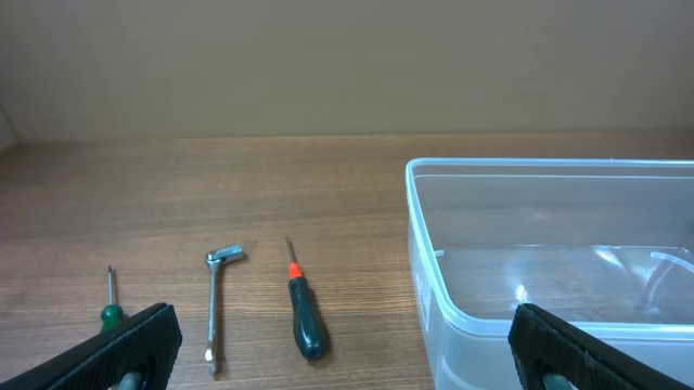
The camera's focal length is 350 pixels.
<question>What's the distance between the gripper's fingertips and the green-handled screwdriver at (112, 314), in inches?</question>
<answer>10.8</answer>
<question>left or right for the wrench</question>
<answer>left</answer>
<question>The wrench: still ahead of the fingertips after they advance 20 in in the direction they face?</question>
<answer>No</answer>
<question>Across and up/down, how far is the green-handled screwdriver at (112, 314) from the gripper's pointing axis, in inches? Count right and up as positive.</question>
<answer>[-7.5, -5.5]</answer>
